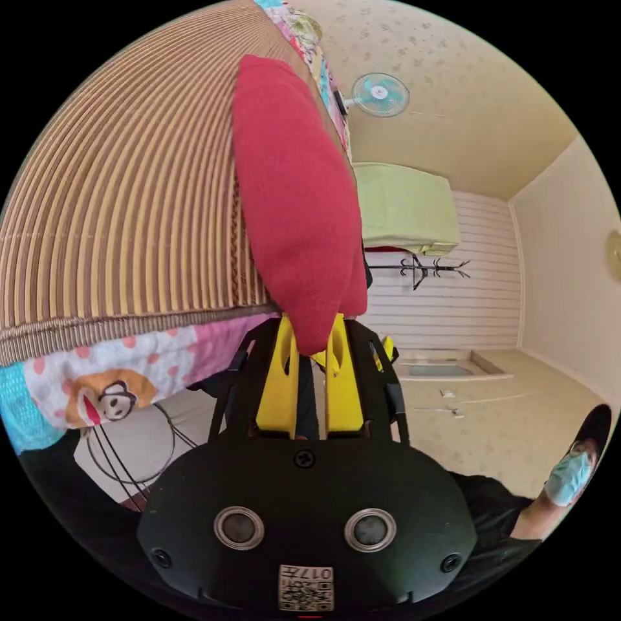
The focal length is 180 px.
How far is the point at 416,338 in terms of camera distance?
259.3cm

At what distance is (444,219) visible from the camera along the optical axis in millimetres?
1783

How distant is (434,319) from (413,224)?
4.795 feet

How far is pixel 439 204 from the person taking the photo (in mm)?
1754

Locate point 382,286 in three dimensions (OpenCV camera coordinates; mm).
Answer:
(1034, -448, 2596)

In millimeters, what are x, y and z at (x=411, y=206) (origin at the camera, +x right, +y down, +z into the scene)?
(1202, -1356, 1813)

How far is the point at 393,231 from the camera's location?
192.3 cm

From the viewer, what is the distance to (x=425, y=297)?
243.4 cm

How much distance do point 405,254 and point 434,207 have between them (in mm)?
784

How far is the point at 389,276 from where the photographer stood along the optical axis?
2.53 m

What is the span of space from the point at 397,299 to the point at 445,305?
0.79m

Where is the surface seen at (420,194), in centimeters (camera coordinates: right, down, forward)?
(135.4, -155.4, 176.5)

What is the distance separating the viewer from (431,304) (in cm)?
242.6

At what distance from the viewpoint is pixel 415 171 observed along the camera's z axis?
1.71 metres

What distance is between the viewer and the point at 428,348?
2561 millimetres
